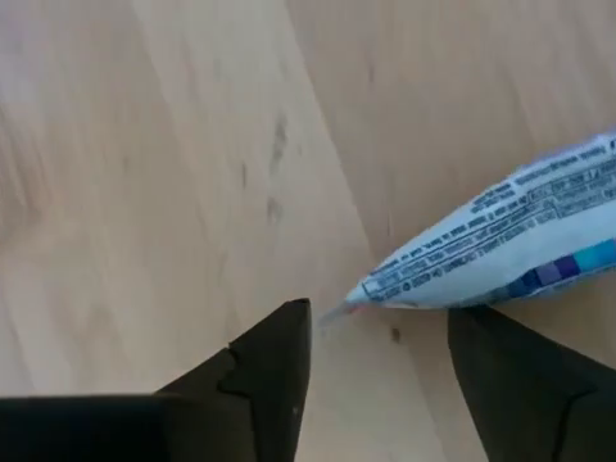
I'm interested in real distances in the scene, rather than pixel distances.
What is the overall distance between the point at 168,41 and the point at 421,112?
7.8 centimetres

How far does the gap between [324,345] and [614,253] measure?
2.81 inches

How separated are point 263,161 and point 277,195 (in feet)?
0.034

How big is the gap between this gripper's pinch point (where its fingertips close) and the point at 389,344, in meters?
0.010

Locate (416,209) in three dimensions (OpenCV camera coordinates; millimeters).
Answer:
(27, -5, 103)

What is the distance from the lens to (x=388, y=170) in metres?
0.105

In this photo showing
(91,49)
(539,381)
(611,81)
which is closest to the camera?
(539,381)

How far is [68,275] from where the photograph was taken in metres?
0.143

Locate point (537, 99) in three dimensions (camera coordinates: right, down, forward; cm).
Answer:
(5.3, -3.1, 9.2)

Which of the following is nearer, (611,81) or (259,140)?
(611,81)

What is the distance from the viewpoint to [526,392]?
66 millimetres

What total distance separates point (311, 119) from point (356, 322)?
0.055m

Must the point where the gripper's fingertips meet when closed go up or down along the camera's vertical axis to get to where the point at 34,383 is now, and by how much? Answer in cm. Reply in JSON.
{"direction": "down", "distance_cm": 3.3}

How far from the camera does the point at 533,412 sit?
0.213ft

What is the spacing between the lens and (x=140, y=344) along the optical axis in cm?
13.4

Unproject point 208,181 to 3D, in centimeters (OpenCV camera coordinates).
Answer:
(-2.9, -1.4, 12.3)

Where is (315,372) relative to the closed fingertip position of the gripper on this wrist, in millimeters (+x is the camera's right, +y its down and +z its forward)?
(-16, 19, 6)

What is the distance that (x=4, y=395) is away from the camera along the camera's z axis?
15.9 cm

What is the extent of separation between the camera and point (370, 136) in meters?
0.106

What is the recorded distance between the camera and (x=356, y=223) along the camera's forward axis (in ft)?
0.356

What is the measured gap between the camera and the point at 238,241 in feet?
0.396

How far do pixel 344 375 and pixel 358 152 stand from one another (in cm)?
6.0

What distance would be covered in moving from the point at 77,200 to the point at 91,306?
35 millimetres

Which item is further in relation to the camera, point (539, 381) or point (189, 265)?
point (189, 265)

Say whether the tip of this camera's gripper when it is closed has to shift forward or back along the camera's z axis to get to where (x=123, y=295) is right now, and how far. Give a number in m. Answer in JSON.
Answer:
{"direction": "forward", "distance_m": 0.027}

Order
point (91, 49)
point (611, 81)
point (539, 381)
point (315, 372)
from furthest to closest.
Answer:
point (91, 49) > point (315, 372) > point (611, 81) > point (539, 381)
